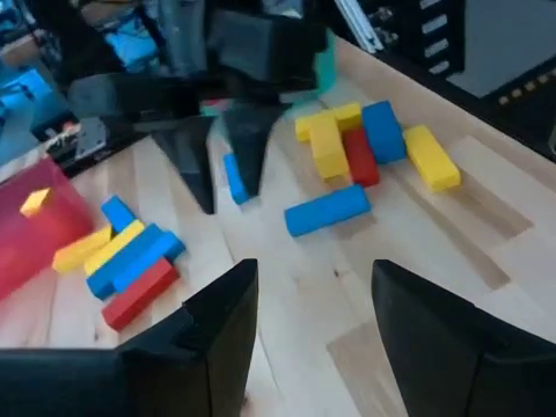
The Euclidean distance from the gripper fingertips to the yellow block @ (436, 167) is 25 cm.
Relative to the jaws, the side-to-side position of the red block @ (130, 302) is 15 cm to the left.
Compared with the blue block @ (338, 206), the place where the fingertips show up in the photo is lower.
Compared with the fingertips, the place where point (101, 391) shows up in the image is lower.
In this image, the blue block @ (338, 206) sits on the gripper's right.
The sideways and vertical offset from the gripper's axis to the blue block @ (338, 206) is 4 cm to the right and 5 cm down.
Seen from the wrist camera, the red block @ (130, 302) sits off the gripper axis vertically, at 14 cm down.
